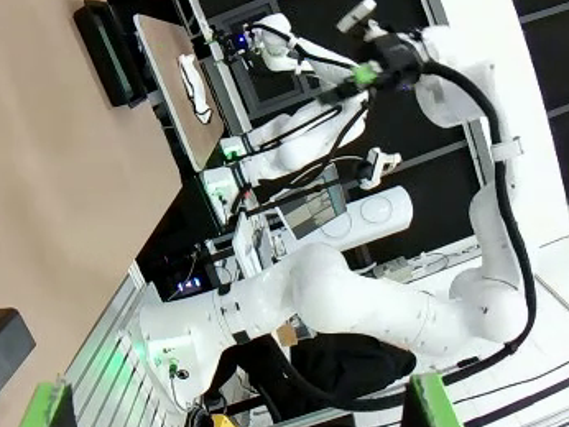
In the comparison between the surface at [462, 202] and the surface at [109, 25], the closer to the camera is the surface at [109, 25].
In the comparison between the surface at [203, 114] and the surface at [448, 257], the closer to the camera is the surface at [203, 114].
In the comparison between the surface at [421, 18] and the surface at [84, 215], the closer to the camera is the surface at [84, 215].
The depth at the surface at [316, 22] is 4.9m.
